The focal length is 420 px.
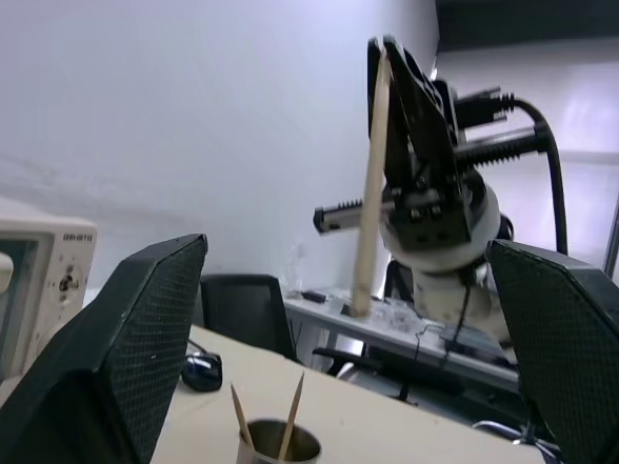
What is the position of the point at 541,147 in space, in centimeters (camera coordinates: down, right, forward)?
(-4.2, 11.4, 19.8)

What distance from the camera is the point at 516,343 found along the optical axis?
0.088m

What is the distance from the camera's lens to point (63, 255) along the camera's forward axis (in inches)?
15.16

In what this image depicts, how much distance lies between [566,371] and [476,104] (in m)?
0.163

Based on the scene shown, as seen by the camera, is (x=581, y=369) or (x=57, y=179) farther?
(x=57, y=179)

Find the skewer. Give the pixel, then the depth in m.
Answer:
[372,192], 0.129 m

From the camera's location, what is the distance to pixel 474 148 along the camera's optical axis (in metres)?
0.201

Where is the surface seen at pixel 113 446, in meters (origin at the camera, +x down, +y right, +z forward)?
(0.034, -0.031, 0.065)

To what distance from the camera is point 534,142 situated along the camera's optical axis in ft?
0.646

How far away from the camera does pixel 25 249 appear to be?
35.0 centimetres

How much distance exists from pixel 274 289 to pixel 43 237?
0.930 m

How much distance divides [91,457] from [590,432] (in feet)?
0.256

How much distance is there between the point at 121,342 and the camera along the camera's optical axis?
62 mm

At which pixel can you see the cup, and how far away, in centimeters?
(277,446), 34.8 centimeters

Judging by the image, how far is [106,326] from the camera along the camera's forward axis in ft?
0.203

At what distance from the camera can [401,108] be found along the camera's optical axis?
0.178 meters

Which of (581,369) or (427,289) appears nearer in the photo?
(581,369)

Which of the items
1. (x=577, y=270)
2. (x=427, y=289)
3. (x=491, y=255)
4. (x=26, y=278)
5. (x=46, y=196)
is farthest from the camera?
(x=46, y=196)
